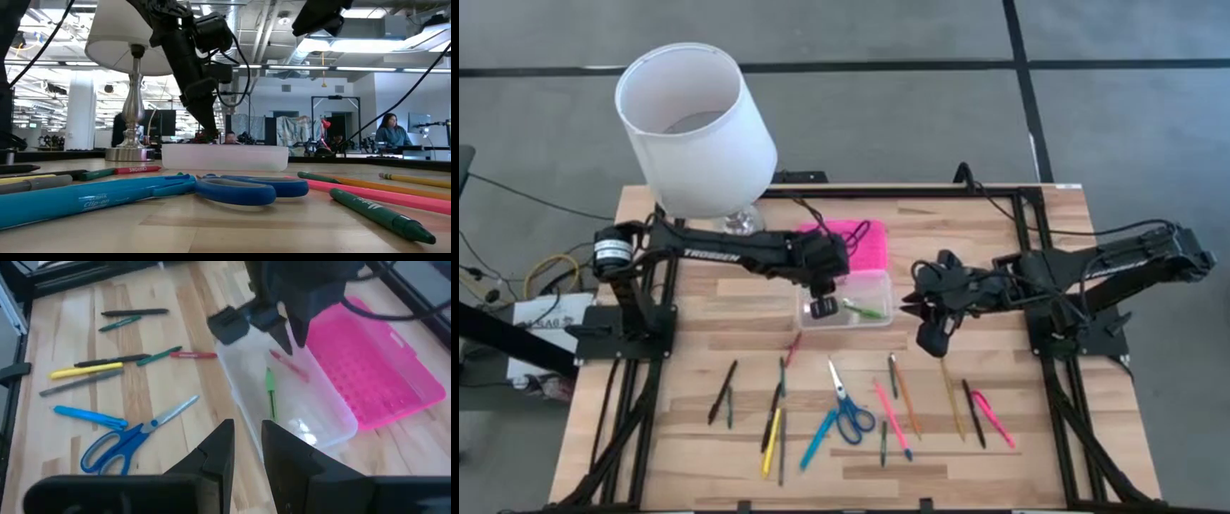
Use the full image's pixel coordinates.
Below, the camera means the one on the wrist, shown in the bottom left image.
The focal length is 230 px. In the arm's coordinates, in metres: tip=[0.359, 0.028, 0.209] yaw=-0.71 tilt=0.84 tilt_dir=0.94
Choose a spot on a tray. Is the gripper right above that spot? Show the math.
Tray: pixel (282, 402)
Where the gripper would land: (248, 479)
Offset right in the picture ≈ 0.055 m
Offset up in the picture ≈ 0.111 m
Picture right, in the arm's axes = (cos(yaw), sin(yaw)) = (cos(-0.71), sin(-0.71)) = (0.758, -0.652)
Picture up, in the arm's axes = (-sin(yaw), cos(yaw)) = (0.652, 0.758)
Move = offset right × picture right + offset up × picture up = 0.055 × (0.758, -0.652) + 0.111 × (0.652, 0.758) = (0.114, 0.048) m
Goal = tip + move = (0.359, 0.028) + (0.114, 0.048) = (0.473, 0.076) m
Length of the move = √(0.114² + 0.048²) = 0.124 m
Lined up (within 0.02 m)? 0.124 ≥ 0.02, so no
